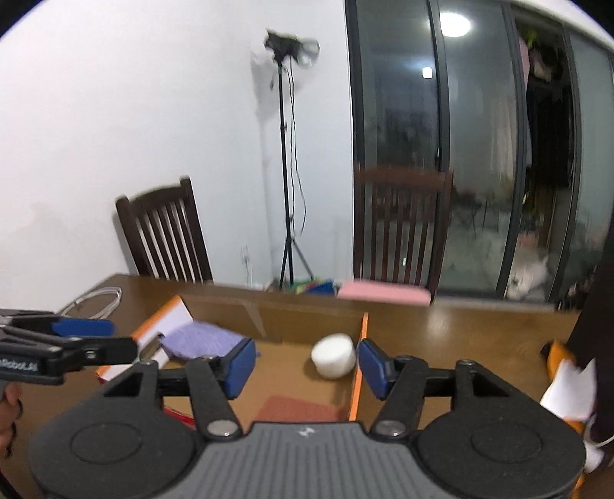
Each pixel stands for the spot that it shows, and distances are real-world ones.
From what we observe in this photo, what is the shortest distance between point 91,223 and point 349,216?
1531mm

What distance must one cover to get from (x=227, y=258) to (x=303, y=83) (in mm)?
1192

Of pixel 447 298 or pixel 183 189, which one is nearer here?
pixel 183 189

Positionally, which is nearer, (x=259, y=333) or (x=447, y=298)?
(x=259, y=333)

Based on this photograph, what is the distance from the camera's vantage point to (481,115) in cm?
138.2

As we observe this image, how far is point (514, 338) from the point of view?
41.4 centimetres

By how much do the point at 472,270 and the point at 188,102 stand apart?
6.891ft

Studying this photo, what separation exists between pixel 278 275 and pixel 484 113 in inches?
74.58

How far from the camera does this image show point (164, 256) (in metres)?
0.96

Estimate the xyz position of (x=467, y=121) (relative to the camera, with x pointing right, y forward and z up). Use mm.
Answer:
(1036, 1432, 1012)

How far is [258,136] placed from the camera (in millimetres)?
1694

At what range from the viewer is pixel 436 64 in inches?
51.28

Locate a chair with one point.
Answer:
(403, 227)

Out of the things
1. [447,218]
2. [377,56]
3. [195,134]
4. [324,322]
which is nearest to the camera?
[324,322]

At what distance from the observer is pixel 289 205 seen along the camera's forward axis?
6.092ft

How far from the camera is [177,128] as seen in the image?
3.224ft

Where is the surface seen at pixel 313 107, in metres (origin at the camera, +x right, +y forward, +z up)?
(0.032, 1.560, 1.063)

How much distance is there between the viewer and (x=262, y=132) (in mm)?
1696
